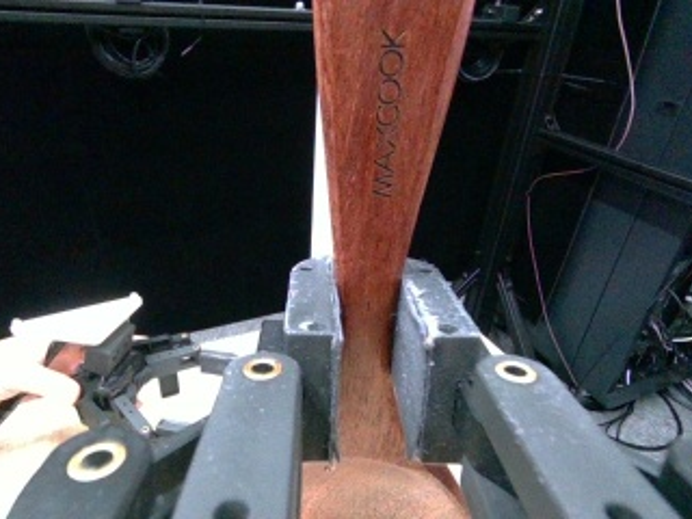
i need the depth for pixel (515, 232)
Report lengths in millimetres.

It's 1398 mm away.

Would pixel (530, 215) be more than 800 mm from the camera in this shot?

Yes

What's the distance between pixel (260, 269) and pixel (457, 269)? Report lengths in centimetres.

Close to 66.2 cm.

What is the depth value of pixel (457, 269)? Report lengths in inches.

Roughly 60.7 in from the viewpoint.

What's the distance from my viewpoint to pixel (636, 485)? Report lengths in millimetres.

Roughly 51 mm from the viewpoint.

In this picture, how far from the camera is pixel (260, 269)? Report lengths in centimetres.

Estimated at 122.4 cm.

